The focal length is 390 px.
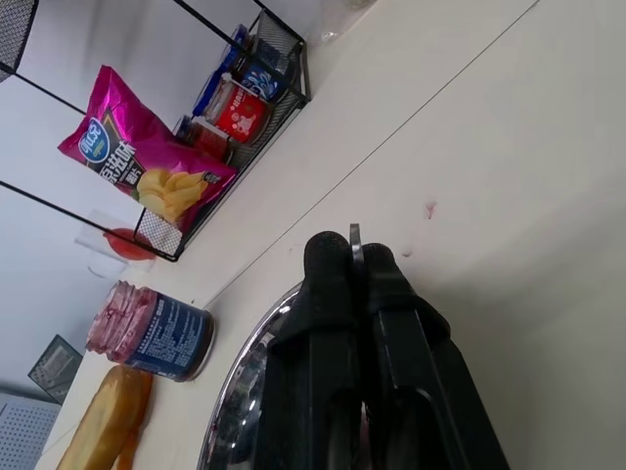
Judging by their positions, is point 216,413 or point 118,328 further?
point 118,328

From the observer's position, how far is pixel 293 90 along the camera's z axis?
0.391 meters

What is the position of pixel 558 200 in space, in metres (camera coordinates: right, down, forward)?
(0.083, -0.011, 0.125)

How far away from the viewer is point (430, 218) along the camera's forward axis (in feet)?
0.558

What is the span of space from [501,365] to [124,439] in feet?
1.075

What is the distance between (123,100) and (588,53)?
0.443m

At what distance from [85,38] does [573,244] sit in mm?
683

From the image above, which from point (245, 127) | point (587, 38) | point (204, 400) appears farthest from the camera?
point (245, 127)

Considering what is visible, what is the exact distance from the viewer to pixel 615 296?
100mm

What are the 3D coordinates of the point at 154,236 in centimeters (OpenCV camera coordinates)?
(-21.7, 0.3, 54.2)

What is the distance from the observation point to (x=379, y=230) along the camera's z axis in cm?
19.7

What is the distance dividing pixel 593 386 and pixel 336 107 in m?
0.281

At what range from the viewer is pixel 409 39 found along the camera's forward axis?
278 mm

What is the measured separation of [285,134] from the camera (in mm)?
409

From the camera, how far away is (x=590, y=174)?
121 mm

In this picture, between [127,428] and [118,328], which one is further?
[127,428]

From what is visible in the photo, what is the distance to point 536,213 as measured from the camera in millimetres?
129

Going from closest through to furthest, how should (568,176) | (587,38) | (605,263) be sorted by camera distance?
(605,263) < (568,176) < (587,38)

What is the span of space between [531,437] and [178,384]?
0.283m

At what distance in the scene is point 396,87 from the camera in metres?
0.259

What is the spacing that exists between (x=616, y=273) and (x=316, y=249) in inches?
3.22

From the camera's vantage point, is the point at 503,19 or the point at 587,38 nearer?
the point at 587,38

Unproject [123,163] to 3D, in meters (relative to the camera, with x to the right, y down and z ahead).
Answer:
(-0.221, -0.086, 0.459)
